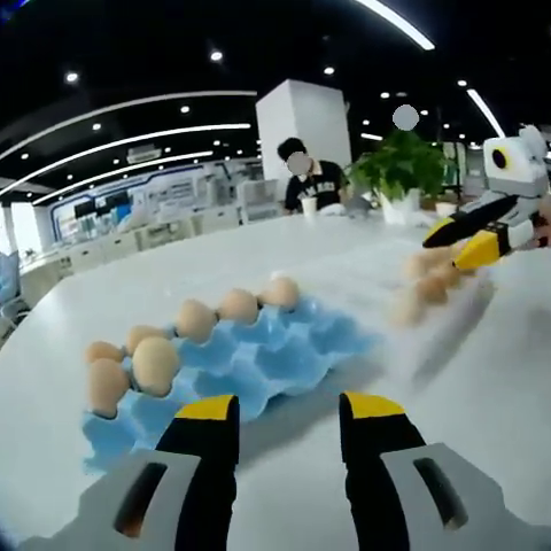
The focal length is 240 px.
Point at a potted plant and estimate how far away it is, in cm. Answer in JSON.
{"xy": [404, 171], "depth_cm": 60.7}
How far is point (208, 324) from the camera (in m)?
0.214
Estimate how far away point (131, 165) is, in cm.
436.4
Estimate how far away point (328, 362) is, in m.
0.162
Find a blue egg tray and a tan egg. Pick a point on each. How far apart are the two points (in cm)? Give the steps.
Blue egg tray: pixel (281, 355), depth ≈ 18.2 cm
Tan egg: pixel (238, 307), depth ≈ 23.0 cm
Difference in the image plane ≈ 5.3 cm
Depth difference = 23.0 - 18.2 = 4.8 cm
Straight-line distance = √(difference in the image plane² + depth difference²) = √(5.3² + 4.8²) = 7.2 cm
